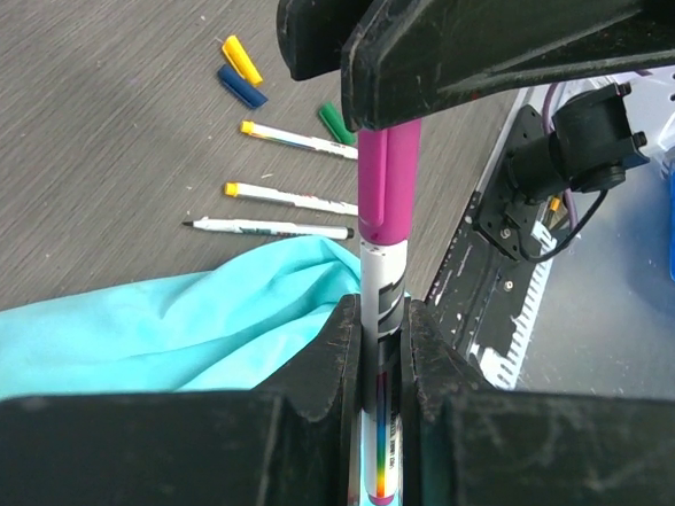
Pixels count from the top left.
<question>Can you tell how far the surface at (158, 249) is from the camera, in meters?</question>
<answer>0.347 m, roughly.</answer>
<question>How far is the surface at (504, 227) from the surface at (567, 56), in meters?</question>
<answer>Roughly 0.444 m.</answer>
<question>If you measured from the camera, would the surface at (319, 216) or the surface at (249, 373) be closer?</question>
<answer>The surface at (249, 373).</answer>
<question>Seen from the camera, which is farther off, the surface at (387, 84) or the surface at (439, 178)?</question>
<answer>the surface at (439, 178)</answer>
